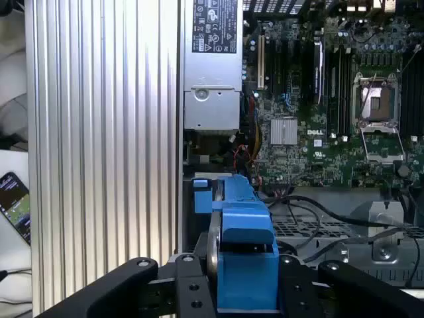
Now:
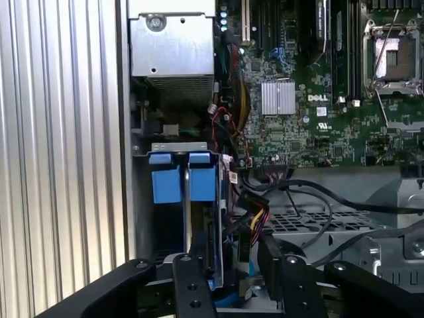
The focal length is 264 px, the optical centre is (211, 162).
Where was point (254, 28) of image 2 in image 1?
[267, 78]
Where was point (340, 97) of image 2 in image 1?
[332, 133]
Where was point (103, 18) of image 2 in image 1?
[149, 63]
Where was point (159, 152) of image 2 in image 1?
[199, 179]
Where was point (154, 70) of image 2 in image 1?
[199, 125]
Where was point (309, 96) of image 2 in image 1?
[308, 130]
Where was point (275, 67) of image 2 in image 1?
[282, 107]
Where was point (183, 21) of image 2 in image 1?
[219, 93]
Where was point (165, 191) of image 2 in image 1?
[202, 205]
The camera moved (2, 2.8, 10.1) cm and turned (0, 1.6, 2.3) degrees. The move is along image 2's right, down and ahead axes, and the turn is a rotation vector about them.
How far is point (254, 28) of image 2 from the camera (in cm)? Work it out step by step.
In image 1: (267, 78)
Lens distortion: small
Corrected for the turn = (267, 78) rotated by (0, -1.6, -2.3) degrees = (256, 76)
Parallax in y = 76 - 28 = 48 px
Pixels from centre = 76 - 162 = -86 px
Depth = (focal length · move down - pixels from centre · move ahead) / parallax = (264 · 2.8 - (-86) · 10.1) / 48 = (739.2 - (-868.6)) / 48 = 1607.8 / 48 = 33.5 cm
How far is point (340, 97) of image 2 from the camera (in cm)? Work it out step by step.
In image 1: (332, 133)
Lens distortion: small
Corrected for the turn = (332, 133) rotated by (0, -1.6, -2.3) degrees = (322, 129)
Parallax in y = 129 - 97 = 32 px
Pixels from centre = 129 - 162 = -33 px
Depth = (focal length · move down - pixels from centre · move ahead) / parallax = (264 · 2.8 - (-33) · 10.1) / 32 = (739.2 - (-333.3)) / 32 = 1072.5 / 32 = 33.5 cm
